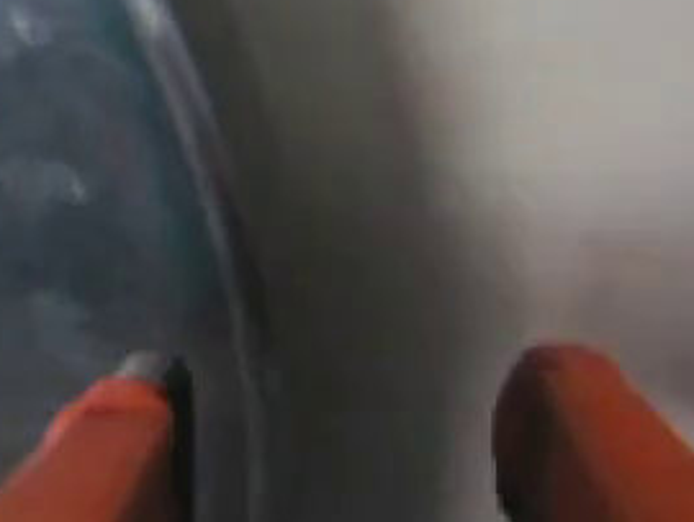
Question: Quick one: depth of the spot at pixel x=435, y=428 in m?
Answer: about 0.159m

Question: What is the distance between the camera and the spot at pixel x=571, y=178 in m?
Answer: about 0.139m

Question: How far does the camera sit from the spot at pixel x=6, y=374 in m?
Answer: about 0.173m

Question: Is the spot at pixel x=152, y=469 farther from the camera than the spot at pixel x=443, y=32, or is it the other way around?
Answer: the spot at pixel x=443, y=32

